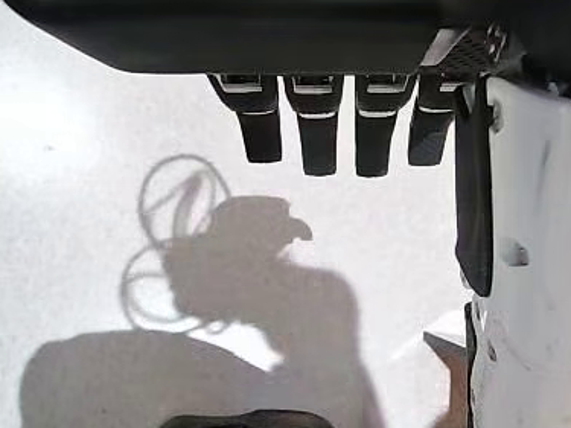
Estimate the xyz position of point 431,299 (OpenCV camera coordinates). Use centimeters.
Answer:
(17.7, 10.4, 58.3)

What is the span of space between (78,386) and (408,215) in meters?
0.401

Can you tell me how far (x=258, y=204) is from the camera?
0.583m

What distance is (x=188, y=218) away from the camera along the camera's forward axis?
0.570m

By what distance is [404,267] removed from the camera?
589mm

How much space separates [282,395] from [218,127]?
0.313m

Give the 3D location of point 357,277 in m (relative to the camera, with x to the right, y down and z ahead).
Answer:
(0.085, 0.076, 0.579)

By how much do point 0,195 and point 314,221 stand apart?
1.078 ft

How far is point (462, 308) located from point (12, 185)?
51.9 centimetres

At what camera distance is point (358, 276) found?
1.901ft

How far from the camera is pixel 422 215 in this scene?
1.990 feet

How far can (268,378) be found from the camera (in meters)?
0.541

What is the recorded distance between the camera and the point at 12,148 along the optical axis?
1.860ft

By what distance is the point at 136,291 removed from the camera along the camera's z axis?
546mm

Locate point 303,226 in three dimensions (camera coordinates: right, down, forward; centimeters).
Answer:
(2.2, 1.5, 58.5)

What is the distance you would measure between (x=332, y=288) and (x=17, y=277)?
1.062 feet

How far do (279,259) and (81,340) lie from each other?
213 mm

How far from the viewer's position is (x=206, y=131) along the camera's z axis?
23.46 inches
